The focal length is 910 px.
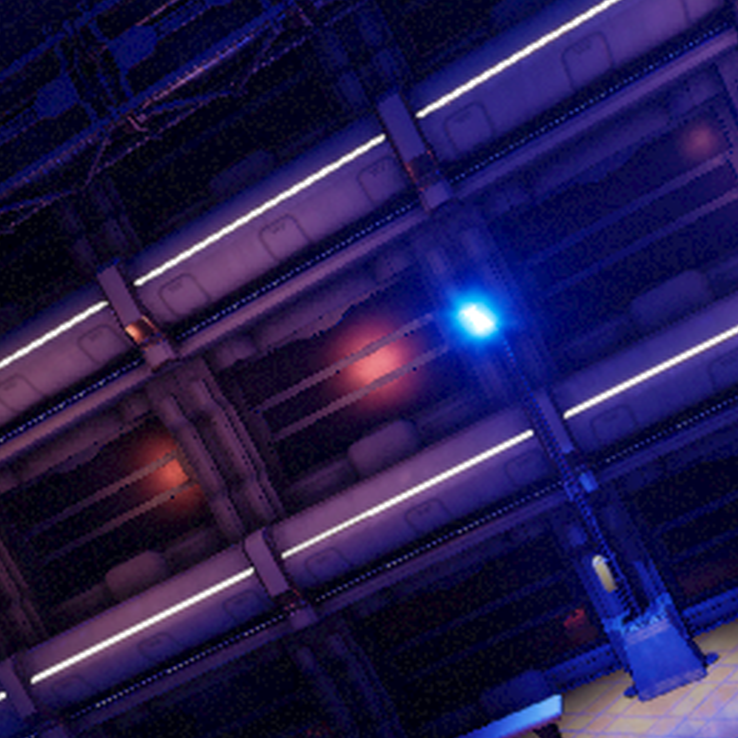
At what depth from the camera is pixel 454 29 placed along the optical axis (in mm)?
14612

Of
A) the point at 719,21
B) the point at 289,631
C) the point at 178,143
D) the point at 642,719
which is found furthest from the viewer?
the point at 178,143

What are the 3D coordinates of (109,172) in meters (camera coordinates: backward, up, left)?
(-15.76, 2.97, 4.07)

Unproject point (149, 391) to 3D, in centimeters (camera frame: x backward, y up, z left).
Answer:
(-1548, -52, 353)

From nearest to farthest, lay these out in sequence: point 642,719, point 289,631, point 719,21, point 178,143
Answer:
point 642,719 < point 719,21 < point 289,631 < point 178,143

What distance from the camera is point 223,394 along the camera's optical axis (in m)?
15.2

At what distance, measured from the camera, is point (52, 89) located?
12.1 m

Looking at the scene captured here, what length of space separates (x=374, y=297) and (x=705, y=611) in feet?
24.0

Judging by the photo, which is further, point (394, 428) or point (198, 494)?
point (198, 494)

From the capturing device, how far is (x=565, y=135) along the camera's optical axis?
1336 centimetres

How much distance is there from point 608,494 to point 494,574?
2.41 meters

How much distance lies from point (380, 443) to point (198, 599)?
12.8ft

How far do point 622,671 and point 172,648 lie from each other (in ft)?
24.3

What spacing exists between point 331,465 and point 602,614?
505cm

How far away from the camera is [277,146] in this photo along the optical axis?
15.2 metres

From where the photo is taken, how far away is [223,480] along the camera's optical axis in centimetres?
1533

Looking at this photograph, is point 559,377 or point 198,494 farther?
point 198,494

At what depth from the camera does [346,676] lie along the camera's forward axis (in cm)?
1509

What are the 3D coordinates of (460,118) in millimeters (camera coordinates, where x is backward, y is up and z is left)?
(-13362, 3366, -1344)

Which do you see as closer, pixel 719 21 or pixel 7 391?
pixel 719 21

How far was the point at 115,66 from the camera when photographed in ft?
39.9

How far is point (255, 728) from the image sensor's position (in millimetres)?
15861

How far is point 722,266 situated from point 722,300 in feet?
3.09
